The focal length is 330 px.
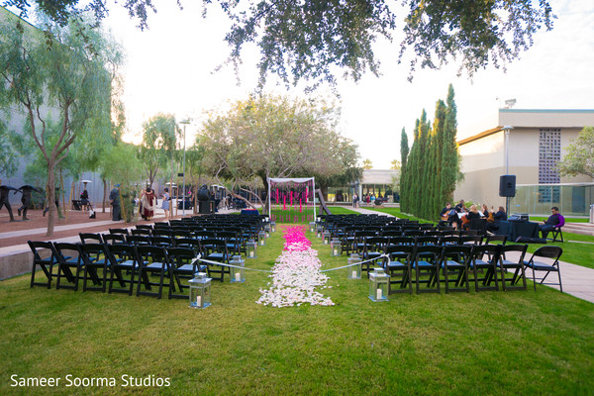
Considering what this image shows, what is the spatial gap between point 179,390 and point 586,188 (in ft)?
86.2

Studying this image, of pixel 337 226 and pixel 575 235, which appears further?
pixel 575 235

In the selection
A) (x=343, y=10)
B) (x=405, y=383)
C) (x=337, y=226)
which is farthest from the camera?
(x=337, y=226)

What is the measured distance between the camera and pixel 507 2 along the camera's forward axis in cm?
417

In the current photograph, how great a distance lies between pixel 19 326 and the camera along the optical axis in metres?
3.83

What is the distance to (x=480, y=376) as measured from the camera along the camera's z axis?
113 inches

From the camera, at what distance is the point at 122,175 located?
2027 cm

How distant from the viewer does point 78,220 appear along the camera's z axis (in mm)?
16250

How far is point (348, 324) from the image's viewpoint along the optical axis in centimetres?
401

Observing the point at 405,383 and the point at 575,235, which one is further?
the point at 575,235

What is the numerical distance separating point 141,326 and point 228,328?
40.6 inches

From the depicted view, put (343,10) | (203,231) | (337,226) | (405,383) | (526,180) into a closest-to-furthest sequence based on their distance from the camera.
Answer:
(405,383) < (343,10) < (203,231) < (337,226) < (526,180)

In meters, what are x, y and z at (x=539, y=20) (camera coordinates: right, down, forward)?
(3.05, -2.24, 4.18)

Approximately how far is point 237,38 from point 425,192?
20548 millimetres

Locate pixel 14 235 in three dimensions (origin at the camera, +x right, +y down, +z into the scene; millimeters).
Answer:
(-8671, 1139, 10188)

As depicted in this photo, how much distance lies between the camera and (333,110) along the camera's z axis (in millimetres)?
22375

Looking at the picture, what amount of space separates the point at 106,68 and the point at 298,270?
8.99 m

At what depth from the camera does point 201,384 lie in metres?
2.71

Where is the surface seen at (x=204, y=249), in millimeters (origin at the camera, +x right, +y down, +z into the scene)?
(-1756, 986, 6301)

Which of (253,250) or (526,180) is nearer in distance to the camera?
(253,250)

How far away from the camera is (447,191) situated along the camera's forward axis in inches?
769

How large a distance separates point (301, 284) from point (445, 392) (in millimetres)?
3341

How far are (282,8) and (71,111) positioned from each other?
825cm
